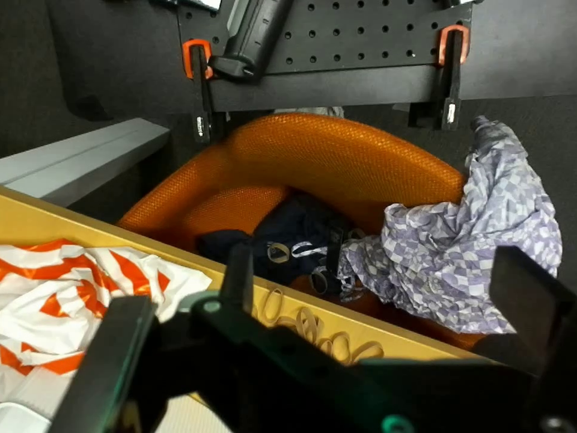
(1) Estimate depth: the spot at <187, 22>. [m]
Solution: 0.500 metres
(2) Would you say the spot at <285, 168> sits under 1.1 metres away from the camera? Return a boolean.
Solution: true
(3) Looking at this photo, would you say the spot at <458, 199> is nearer to the camera than the spot at <53, 192>? Return a boolean.
Solution: true
(4) Depth of the spot at <212, 93> from the viewer? [m]
Solution: 0.529 metres
(5) In this picture, how far from the camera is the spot at <427, 190>? [m]
Solution: 0.564 metres
(6) How far apart, point to point, are the spot at <427, 190> and the spot at <458, 199>? [m]
Solution: 0.041 metres
(7) How far away does the spot at <301, 64> sit from the point where this was shot? [m]
Solution: 0.511 metres
